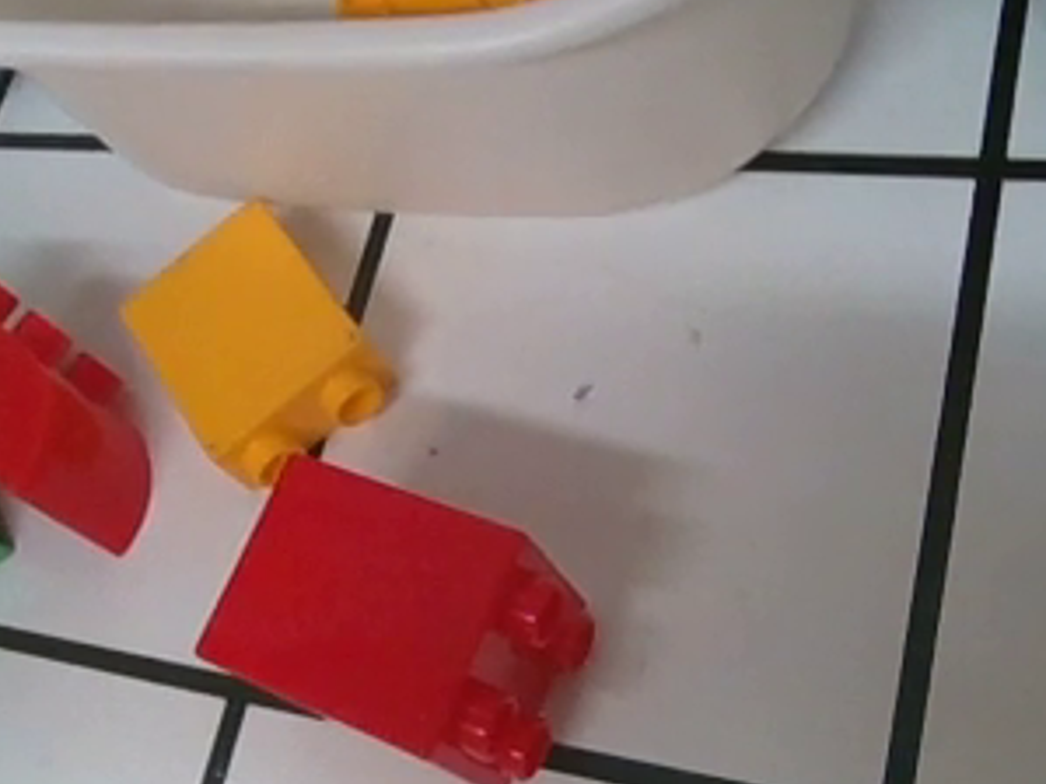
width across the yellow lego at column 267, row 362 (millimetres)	31
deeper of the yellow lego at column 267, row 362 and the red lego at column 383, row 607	yellow lego
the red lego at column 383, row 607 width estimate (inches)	1.2
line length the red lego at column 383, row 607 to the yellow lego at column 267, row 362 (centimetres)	5.8
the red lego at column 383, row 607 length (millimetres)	47
